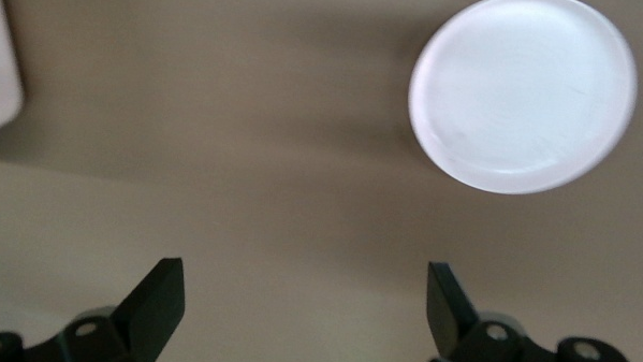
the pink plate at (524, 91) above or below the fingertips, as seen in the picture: above
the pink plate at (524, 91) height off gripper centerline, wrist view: 0.060 m up
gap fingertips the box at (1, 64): 0.442 m
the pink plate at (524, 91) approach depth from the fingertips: 0.220 m
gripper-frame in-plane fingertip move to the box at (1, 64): 0.333 m to the left, 0.086 m up
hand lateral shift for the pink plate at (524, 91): 0.184 m to the right
